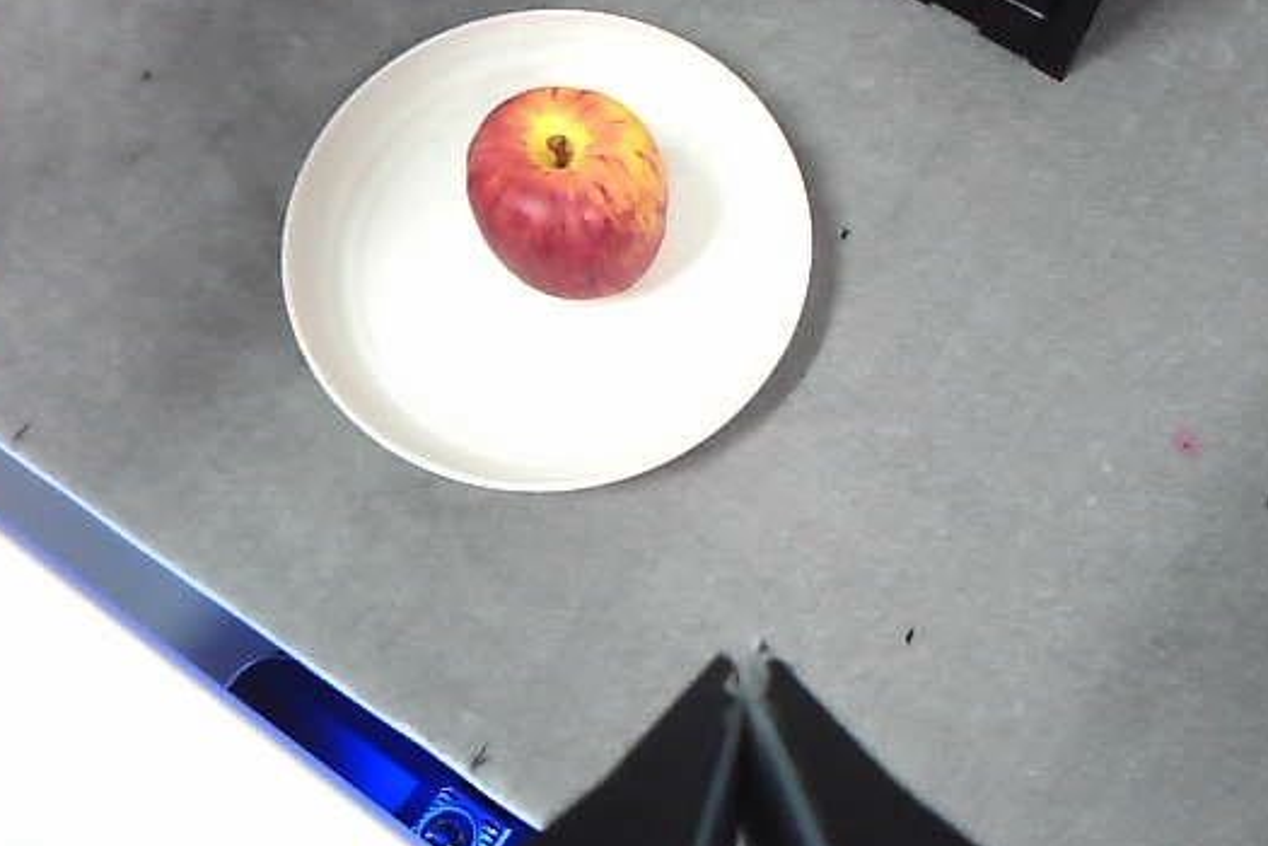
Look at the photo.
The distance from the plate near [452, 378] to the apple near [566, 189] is 95 mm.
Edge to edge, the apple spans 70 mm.
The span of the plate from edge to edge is 203 mm.
